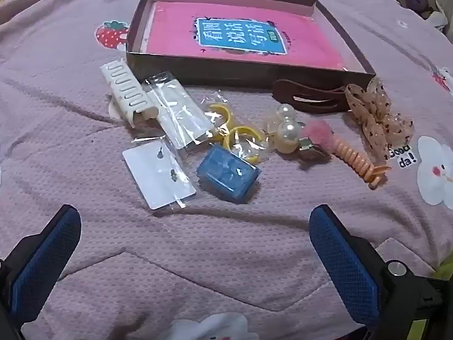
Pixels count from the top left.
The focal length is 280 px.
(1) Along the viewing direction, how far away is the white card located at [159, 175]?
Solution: roughly 22.6 cm
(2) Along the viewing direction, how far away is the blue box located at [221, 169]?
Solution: roughly 21.7 cm
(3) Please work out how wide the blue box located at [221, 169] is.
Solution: roughly 4.4 cm
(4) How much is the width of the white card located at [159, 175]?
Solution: roughly 3.9 cm
